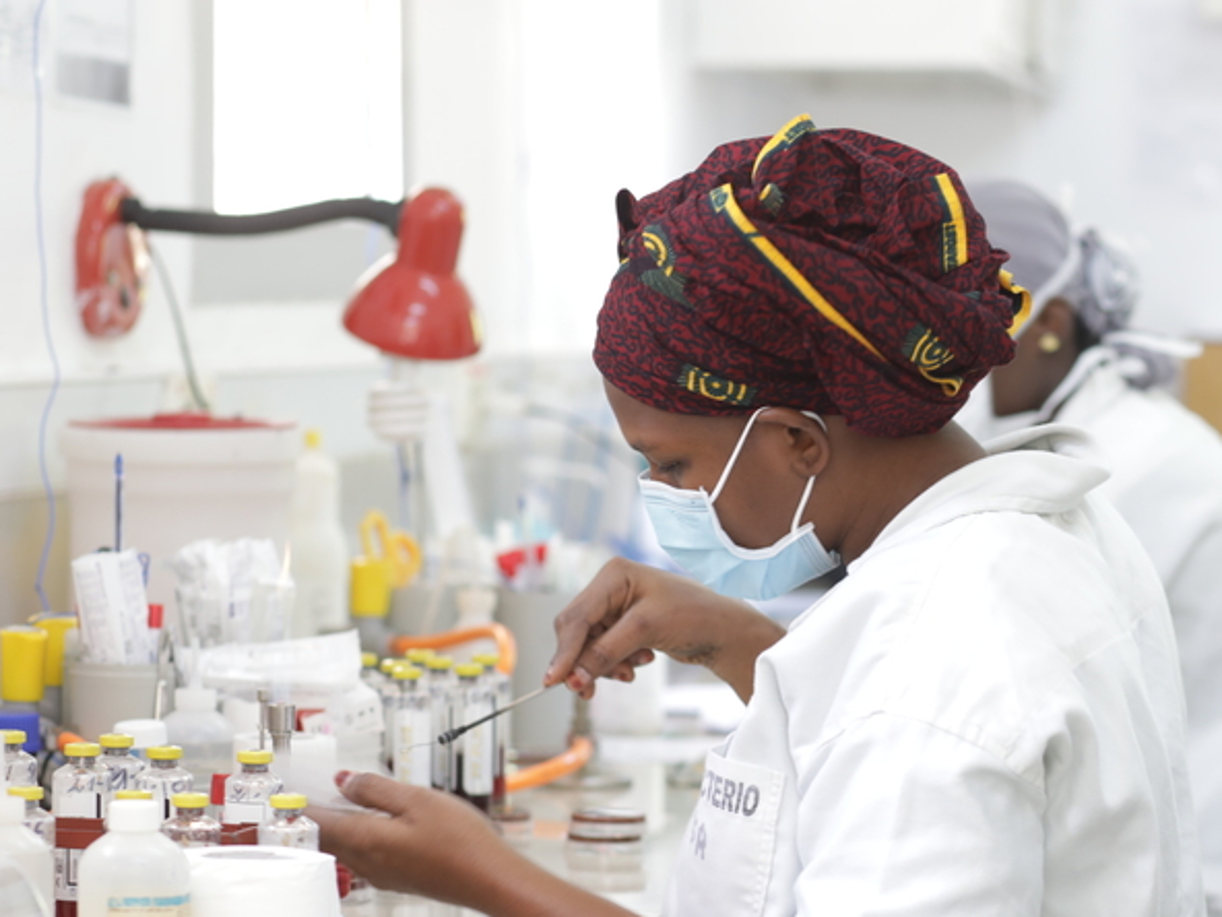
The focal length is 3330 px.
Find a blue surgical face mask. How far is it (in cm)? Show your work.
Position in the image: (721, 552)
Edges: (638, 494), (837, 566)
Span in the image = √((837 - 638)² + (566 - 494)²) = 212 px
True span ≈ 13.2 cm
Depth = focal length × true span / span in the image = 3330 × 13.2 / 212 = 207.3 cm
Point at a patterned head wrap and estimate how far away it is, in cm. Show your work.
Position in the image: (810, 286)
Edges: (612, 286), (1020, 290)
Span in the image = √((1020 - 612)² + (290 - 286)²) = 408 px
True span ≈ 24.0 cm
Depth = focal length × true span / span in the image = 3330 × 24.0 / 408 = 195.9 cm
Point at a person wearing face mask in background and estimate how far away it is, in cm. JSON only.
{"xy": [1218, 670], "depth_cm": 283.6}
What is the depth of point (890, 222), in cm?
193.2
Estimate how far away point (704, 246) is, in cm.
194.3
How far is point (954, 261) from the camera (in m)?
1.968
